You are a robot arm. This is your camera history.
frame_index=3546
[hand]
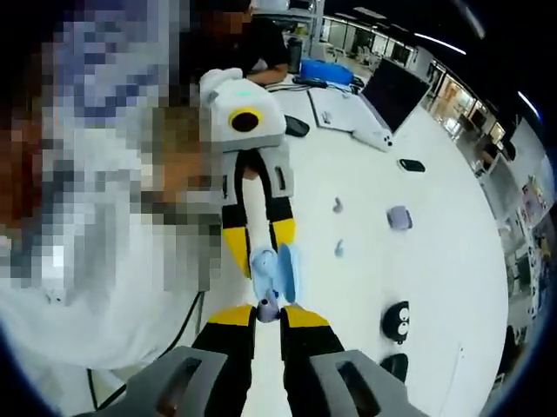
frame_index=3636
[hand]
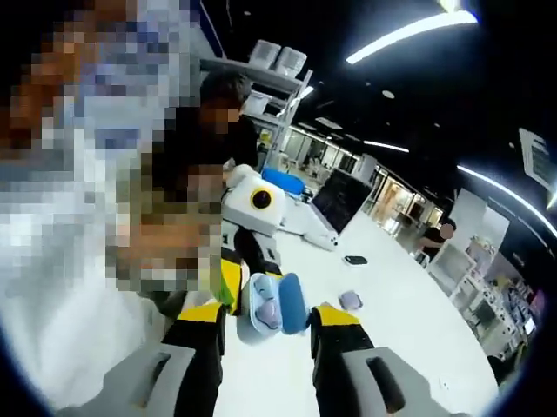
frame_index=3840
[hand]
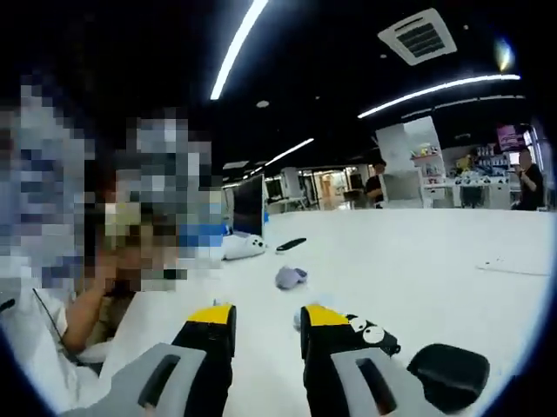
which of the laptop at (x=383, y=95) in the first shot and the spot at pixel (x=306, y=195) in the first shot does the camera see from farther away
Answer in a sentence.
Between the laptop at (x=383, y=95) in the first shot and the spot at pixel (x=306, y=195) in the first shot, the more distant from the lens is the laptop at (x=383, y=95) in the first shot.
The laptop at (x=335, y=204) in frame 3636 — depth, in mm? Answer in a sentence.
Relative to the camera, the laptop at (x=335, y=204) in frame 3636 sits at a depth of 748 millimetres.
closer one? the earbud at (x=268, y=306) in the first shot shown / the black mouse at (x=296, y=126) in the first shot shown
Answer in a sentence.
From the camera's viewpoint, the closer of the earbud at (x=268, y=306) in the first shot shown and the black mouse at (x=296, y=126) in the first shot shown is the earbud.
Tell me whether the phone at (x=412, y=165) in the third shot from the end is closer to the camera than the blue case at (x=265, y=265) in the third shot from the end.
no
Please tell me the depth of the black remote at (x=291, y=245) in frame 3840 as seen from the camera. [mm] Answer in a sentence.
The z-distance from the camera to the black remote at (x=291, y=245) in frame 3840 is 565 millimetres.
